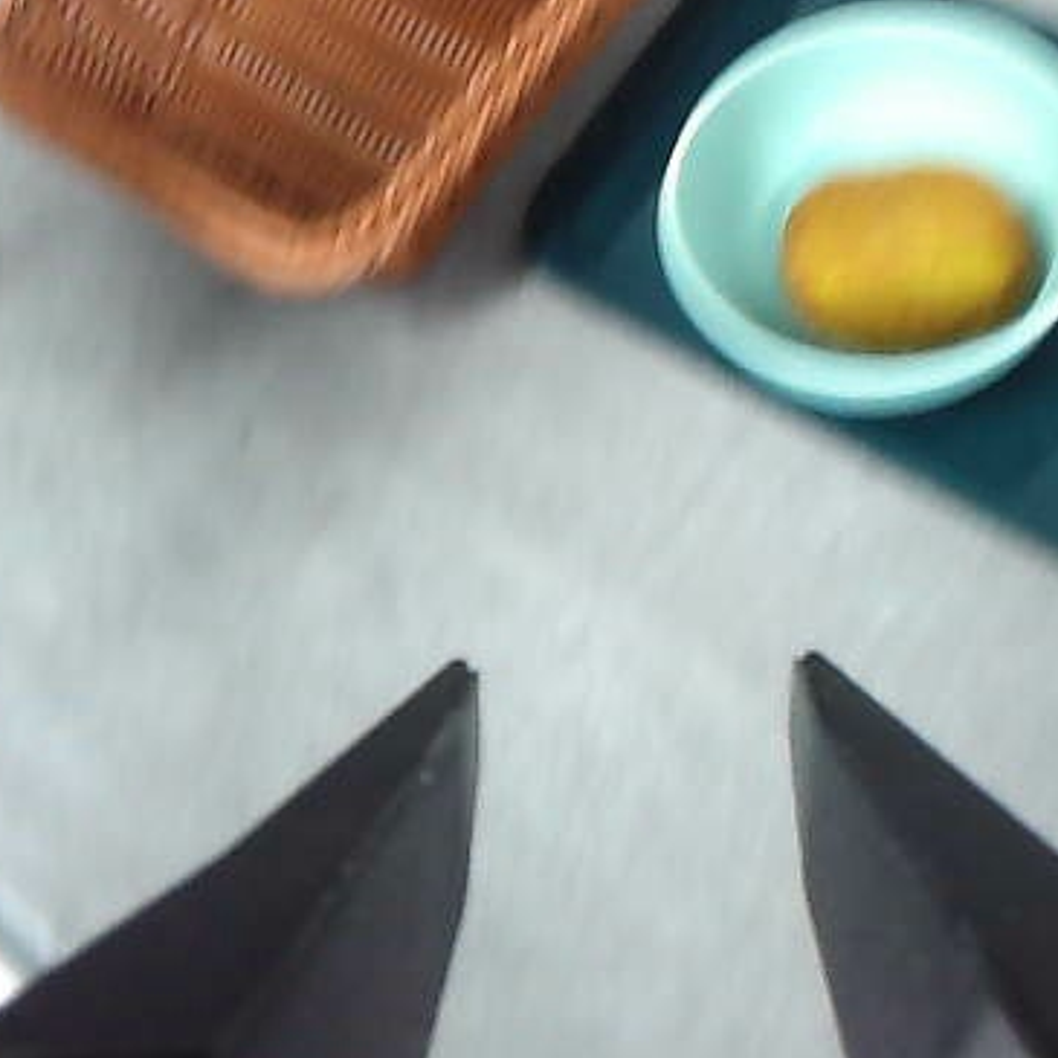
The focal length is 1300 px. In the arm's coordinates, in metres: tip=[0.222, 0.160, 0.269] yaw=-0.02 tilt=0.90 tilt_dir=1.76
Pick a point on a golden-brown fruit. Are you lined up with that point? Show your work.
Golden-brown fruit: at (911, 256)
Where the gripper would land if lowered straight down: (864, 962)
Gap right in the image ≈ 0.031 m
Gap up in the image ≈ 0.172 m
Image right, in the arm's axes = (cos(yaw), sin(yaw)) = (cos(-0.02), sin(-0.02)) = (1.000, -0.020)
Image up, in the arm's axes = (-sin(yaw), cos(yaw)) = (0.020, 1.000)
Move = gap right × image right + gap up × image up = 0.031 × (1.000, -0.020) + 0.172 × (0.020, 1.000) = (0.034, 0.171) m
Goal = tip + move = (0.222, 0.160) + (0.034, 0.171) = (0.256, 0.331) m
Distance to move = √(0.034² + 0.171²) = 0.174 m
Lined up (within 0.02 m)? 0.174 ≥ 0.02, so no
